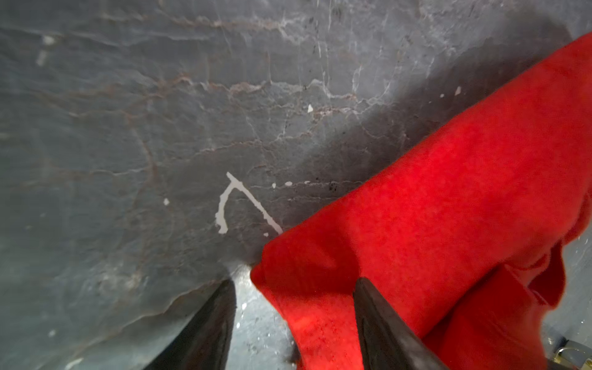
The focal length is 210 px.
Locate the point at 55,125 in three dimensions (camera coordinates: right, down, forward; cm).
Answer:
(-7.4, -1.4, 6.4)

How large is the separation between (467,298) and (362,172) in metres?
0.081

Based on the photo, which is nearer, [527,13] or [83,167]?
[83,167]

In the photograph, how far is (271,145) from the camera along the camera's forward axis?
0.092 metres

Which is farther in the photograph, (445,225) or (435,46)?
(435,46)

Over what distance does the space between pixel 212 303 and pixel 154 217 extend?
0.122 ft

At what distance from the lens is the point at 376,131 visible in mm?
115

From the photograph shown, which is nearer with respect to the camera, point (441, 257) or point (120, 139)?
point (120, 139)

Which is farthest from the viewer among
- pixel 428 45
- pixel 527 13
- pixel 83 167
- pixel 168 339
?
pixel 527 13

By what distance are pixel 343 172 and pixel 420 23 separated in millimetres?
88

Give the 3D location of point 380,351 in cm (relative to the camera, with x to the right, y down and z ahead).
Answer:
(2.7, 5.3, 6.7)

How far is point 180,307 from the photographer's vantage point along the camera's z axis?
89 mm

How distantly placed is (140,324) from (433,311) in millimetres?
136

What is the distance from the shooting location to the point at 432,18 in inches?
4.60

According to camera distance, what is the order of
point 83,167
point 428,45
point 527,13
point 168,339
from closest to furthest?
point 83,167 < point 168,339 < point 428,45 < point 527,13

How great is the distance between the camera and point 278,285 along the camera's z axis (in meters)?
0.090

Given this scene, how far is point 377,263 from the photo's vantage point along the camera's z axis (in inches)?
3.80

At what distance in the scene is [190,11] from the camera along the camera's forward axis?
72 millimetres

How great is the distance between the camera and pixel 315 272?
0.091 meters

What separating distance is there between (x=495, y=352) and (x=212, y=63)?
0.553ft

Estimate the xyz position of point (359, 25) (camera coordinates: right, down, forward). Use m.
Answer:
(0.030, -0.068, 0.099)

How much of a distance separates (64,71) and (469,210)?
0.540 ft

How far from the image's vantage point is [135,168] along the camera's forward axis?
74 mm
